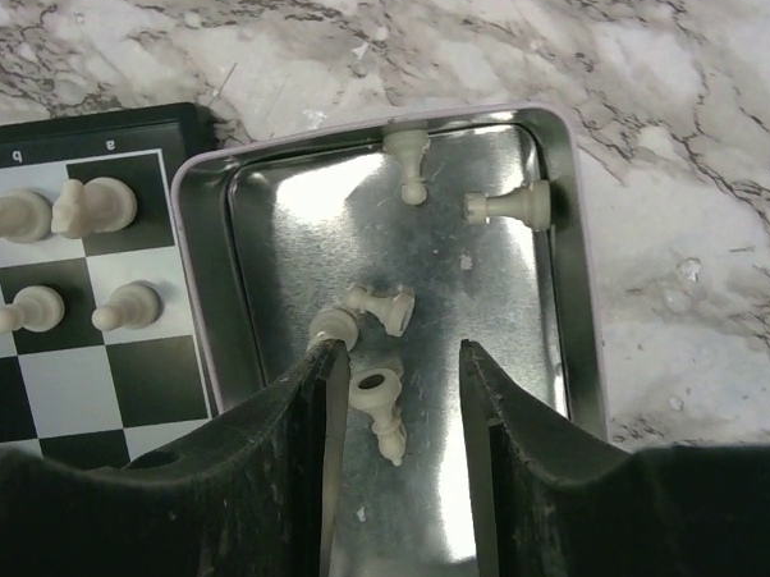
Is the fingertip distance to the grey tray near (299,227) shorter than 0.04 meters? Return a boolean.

false

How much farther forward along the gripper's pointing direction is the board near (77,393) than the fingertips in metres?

roughly 0.015 meters

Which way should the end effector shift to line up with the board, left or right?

left

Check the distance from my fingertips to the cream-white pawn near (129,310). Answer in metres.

roughly 0.098 meters

